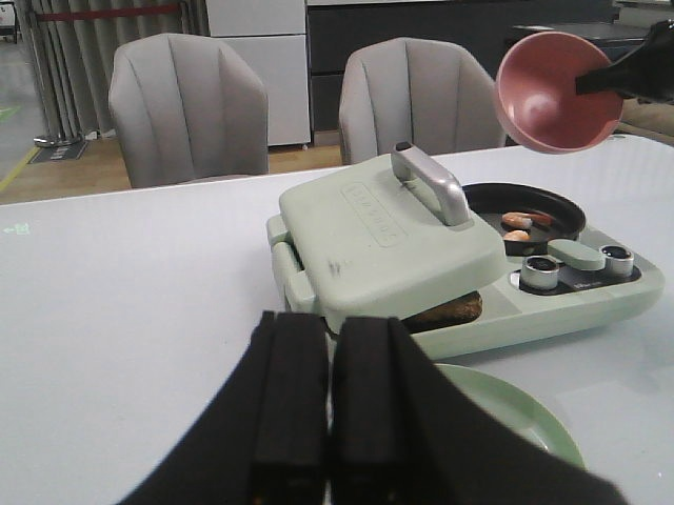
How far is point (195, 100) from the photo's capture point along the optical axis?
171.1 centimetres

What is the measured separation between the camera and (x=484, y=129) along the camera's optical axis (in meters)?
1.433

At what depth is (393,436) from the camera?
8.2 centimetres

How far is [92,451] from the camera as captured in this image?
16.07 inches

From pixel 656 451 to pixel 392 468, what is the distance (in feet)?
1.367

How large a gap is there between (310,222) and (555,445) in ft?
0.959

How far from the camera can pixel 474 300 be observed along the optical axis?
45.1 centimetres

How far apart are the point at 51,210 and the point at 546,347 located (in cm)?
75.5

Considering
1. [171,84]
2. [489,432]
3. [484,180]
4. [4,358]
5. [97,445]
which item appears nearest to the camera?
[489,432]

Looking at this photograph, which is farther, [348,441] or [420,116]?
[420,116]

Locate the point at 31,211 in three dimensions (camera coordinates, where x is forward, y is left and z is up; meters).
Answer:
(0.834, 0.491, 0.027)

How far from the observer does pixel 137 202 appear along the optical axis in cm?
86.0

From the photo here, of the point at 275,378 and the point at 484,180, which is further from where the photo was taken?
the point at 484,180

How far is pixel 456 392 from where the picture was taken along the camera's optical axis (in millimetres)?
83

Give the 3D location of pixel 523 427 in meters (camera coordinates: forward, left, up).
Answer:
(0.411, -0.147, -0.157)

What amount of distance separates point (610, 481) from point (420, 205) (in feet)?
0.877

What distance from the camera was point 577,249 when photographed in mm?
480

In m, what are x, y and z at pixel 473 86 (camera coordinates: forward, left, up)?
(1.433, -0.374, 0.393)

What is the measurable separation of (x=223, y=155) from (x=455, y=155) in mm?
988

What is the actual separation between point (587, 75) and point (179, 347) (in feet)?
1.619

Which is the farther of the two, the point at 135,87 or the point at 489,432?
the point at 135,87

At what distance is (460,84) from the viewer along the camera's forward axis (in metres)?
1.452

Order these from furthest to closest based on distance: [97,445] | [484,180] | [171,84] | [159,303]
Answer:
[171,84] → [484,180] → [159,303] → [97,445]
